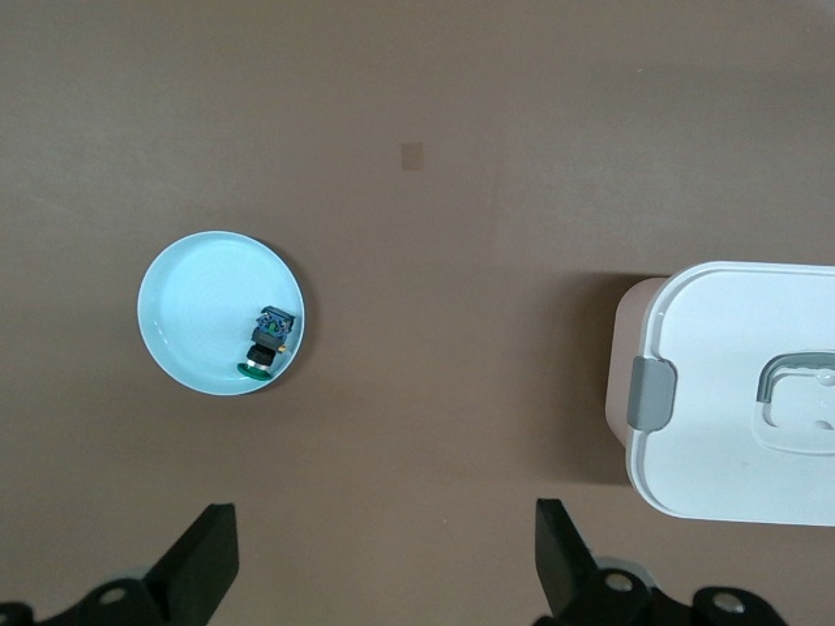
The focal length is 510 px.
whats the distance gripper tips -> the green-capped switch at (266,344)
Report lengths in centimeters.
41.8

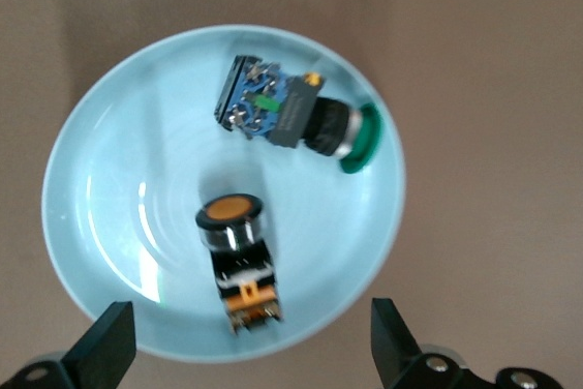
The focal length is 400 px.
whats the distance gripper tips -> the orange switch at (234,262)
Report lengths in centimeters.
4.0

